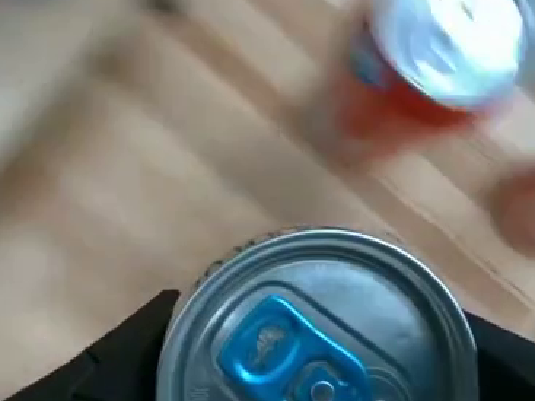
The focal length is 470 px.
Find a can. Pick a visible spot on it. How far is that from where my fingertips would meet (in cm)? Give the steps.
Where the fingertips would meet: pixel (311, 309), depth ≈ 10.9 cm
Can: pixel (317, 376), depth ≈ 7.6 cm
Forward = object depth − fingertip depth = 7.6 − 10.9 = -3.3 cm
Right of the fingertips ≈ -0.2 cm
Down from the fingertips ≈ 0.5 cm
Distance = √(forward² + right² + down²) = √((-3.3)² + (-0.2)² + 0.5²) = 3.3 cm
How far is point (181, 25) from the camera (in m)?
0.27
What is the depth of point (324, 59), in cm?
27.3
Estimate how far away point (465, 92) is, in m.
0.15
